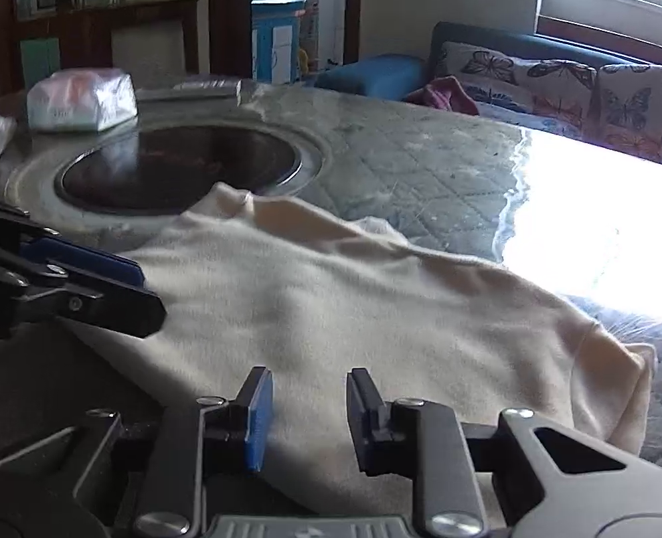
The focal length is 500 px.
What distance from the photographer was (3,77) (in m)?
3.180

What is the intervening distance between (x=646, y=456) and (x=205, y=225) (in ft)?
0.861

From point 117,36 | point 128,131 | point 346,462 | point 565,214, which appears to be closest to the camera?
point 346,462

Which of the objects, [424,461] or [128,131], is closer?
[424,461]

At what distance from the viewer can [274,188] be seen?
40.3 cm

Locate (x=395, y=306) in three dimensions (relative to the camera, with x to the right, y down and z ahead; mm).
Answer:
(31, 18, 234)

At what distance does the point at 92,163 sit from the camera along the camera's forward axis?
1.476 ft

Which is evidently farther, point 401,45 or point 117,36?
point 117,36

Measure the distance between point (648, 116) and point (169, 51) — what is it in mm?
2392

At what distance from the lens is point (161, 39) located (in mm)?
2461

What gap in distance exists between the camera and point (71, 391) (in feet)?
0.649

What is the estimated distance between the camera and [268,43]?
3185 mm

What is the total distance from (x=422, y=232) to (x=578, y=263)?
11.3 cm

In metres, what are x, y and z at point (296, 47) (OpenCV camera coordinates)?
(-0.256, -1.702, 3.554)

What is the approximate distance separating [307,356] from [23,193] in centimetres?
34.6

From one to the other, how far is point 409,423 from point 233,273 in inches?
6.71

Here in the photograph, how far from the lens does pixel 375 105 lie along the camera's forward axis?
0.647 meters

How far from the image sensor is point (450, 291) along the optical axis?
24.7 centimetres

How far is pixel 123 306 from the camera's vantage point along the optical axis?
17.1cm

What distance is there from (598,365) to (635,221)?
0.248 metres

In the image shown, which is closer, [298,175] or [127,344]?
[127,344]

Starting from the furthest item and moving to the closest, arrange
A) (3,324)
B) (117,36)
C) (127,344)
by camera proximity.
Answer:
(117,36), (127,344), (3,324)

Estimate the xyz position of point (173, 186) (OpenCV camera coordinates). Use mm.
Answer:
(-134, -70, 406)
